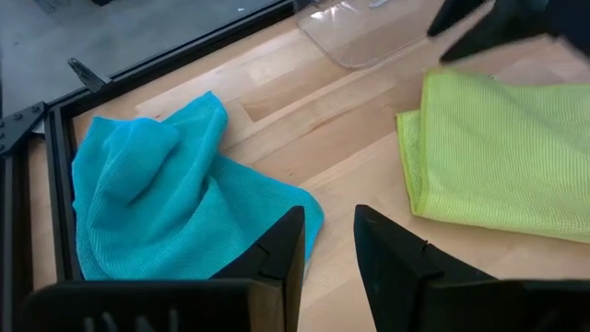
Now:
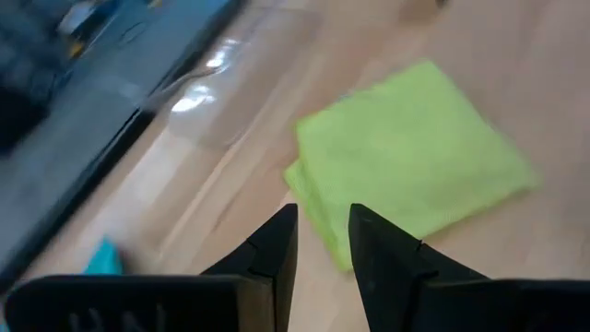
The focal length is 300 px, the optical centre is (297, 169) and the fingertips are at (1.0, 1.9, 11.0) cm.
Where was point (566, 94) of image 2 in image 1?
out of view
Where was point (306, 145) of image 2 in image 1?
[429, 101]
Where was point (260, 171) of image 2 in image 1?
[376, 103]
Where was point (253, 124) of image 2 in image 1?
[386, 61]
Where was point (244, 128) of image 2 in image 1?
[376, 61]
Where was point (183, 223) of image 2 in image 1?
[286, 112]
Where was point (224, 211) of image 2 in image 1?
[328, 120]
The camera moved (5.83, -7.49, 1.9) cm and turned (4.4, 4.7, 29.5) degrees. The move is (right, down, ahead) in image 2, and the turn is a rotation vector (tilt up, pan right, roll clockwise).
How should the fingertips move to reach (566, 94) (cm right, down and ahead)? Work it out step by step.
Same point in image 1: out of view, so can't triangulate
Depth ≈ 24.6 cm
Right of the camera ≈ 22.4 cm
Down from the camera ≈ -6.2 cm
Offset = (right, down, depth) - fingertips = (22.4, -6.2, 24.6) - (1.0, 1.9, 11.0) = (21.4, -8.1, 13.6) cm
Between the fingers? no
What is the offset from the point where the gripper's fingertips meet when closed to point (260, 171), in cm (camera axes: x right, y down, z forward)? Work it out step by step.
Same point in image 1: (376, 103)
Lens distortion: small
Without the rotation = (376, 103) rotated by (-4.4, -4.7, -29.5) degrees = (315, 103)
Disparity in y = 103 - 171 = -68 px
Pixels from centre = 103 - 169 = -66 px
Depth = (focal length × move down - pixels from centre × move ahead) / disparity = (300 × (-7.49) - (-66) × 1.9) / (-68) = (-2247 - (-125.4)) / (-68) = -2121.6 / (-68) = 31.2 cm
Right of the camera = (x - centre x) × depth / focal length = (260 - 297) × 31.2 / 300 = -3.8 cm
Down from the camera = (y - centre y) × depth / focal length = (171 - 169) × 31.2 / 300 = 0.2 cm
Offset = (right, down, depth) - fingertips = (-3.8, 0.2, 31.2) - (1.0, 1.9, 11.0) = (-4.8, -1.7, 20.2) cm
Between the fingers? no
